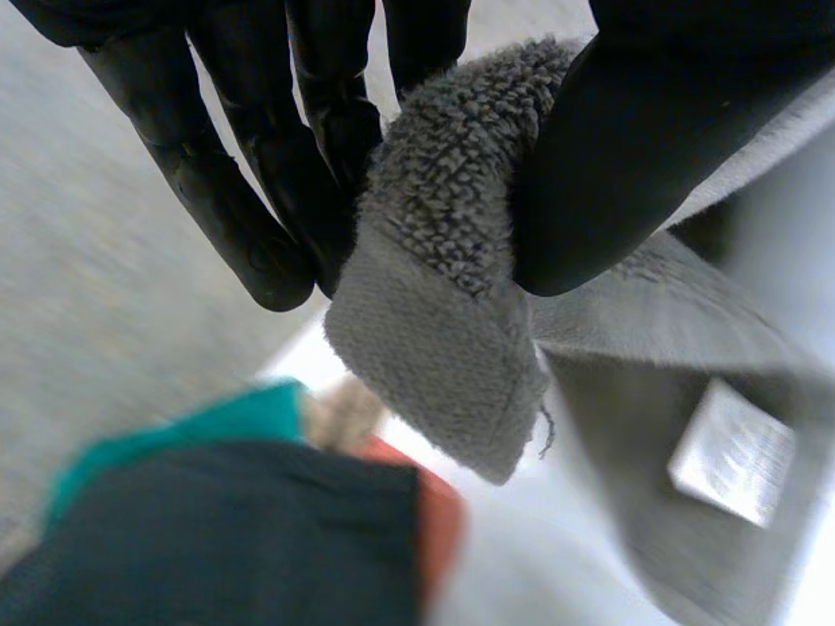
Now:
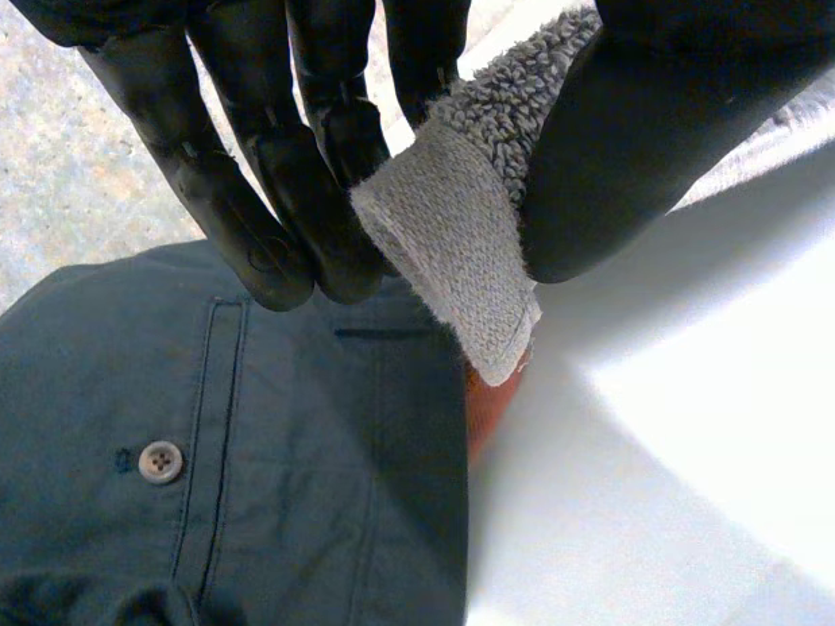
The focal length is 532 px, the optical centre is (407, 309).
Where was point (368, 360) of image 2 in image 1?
[349, 549]
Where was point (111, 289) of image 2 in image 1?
[151, 498]
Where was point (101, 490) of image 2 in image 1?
out of view
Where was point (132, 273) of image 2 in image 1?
[166, 481]
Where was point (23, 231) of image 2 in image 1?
[27, 394]
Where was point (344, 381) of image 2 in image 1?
[332, 567]
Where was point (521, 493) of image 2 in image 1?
out of view
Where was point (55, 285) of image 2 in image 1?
[105, 493]
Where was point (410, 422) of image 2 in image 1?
[381, 598]
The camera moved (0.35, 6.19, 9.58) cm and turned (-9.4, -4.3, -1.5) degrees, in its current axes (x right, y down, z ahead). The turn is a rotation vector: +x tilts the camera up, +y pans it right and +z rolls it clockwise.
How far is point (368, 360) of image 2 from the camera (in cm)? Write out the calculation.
Match in image 1: (349, 549)
Lens distortion: small
Corrected for the turn = (349, 549) rotated by (9.4, 4.3, 1.5) degrees = (387, 448)
Parallax in y = 448 - 360 = 88 px
Pixels from centre = 448 - 309 = 139 px
Depth = (focal length * move down - pixels from centre * move ahead) / parallax = (532 * 6.19 - 139 * 9.58) / 88 = (3293.08 - 1331.62) / 88 = 1961.46 / 88 = 22.3 cm
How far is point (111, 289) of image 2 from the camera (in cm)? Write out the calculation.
Match in image 1: (151, 498)
Lens distortion: small
Corrected for the turn = (151, 498) rotated by (9.4, 4.3, 1.5) degrees = (204, 394)
Parallax in y = 394 - 289 = 105 px
Pixels from centre = 394 - 309 = 85 px
Depth = (focal length * move down - pixels from centre * move ahead) / parallax = (532 * 6.19 - 85 * 9.58) / 105 = (3293.08 - 814.3) / 105 = 2478.78 / 105 = 23.6 cm
